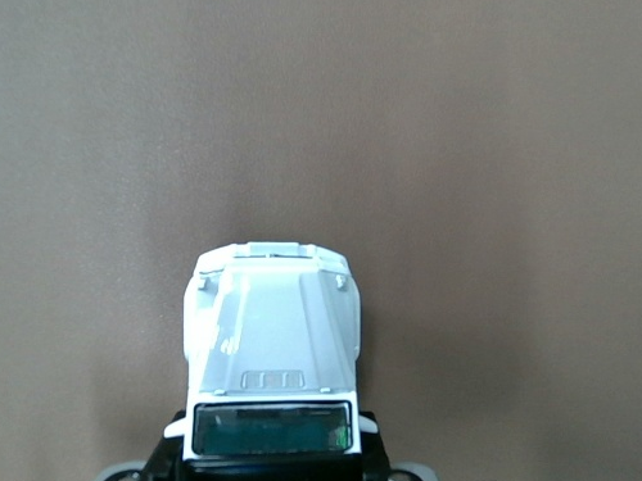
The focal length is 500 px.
how about the jeep at pixel (274, 334), is it farther than 300 millimeters from the camera
(yes/no) No
For this image, determine the depth of point (453, 246). Use mm. 173 millimeters
What's the distance from my viewpoint to point (570, 250)? Use mm. 178 millimeters
checking depth order, point (46, 421) or point (640, 405) nearer the camera? Point (46, 421)
If you measured straight from point (453, 246) to the jeep at pixel (274, 334) with a ruler, what would you get? Use mm. 74 millimeters
what is distance of point (229, 202) to the camera
Use mm. 163 millimeters
